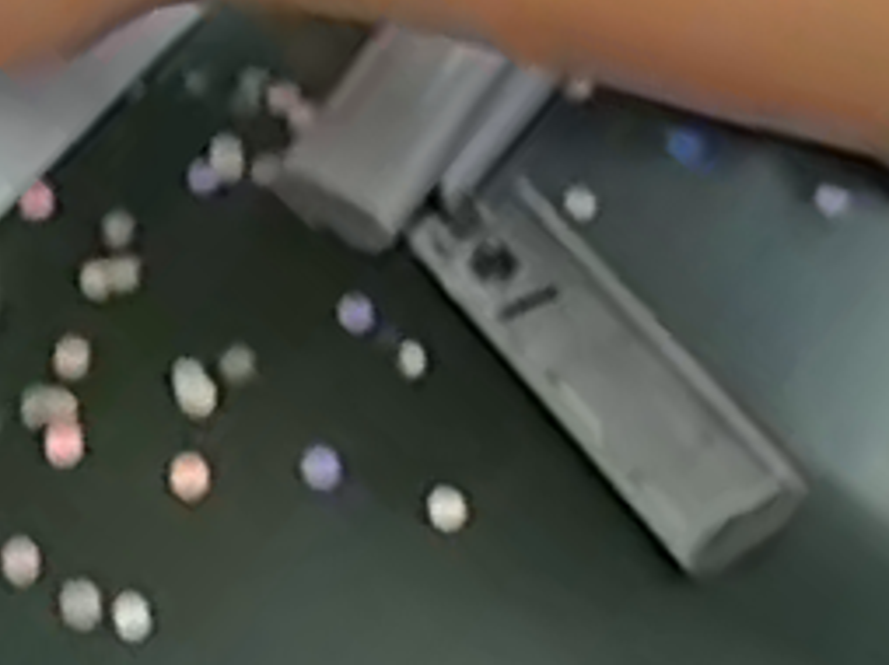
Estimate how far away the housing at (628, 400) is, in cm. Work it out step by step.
Endpoints: (468, 201), (761, 543)
Real size ~ 10.1 cm
Size in the image = sqrt((761 - 468)**2 + (543 - 201)**2) = 450 px
Focal length ~ 1980 px
Depth = focal length * real size / size in the image = 1980 * 10.1 / 450 = 44.4 cm
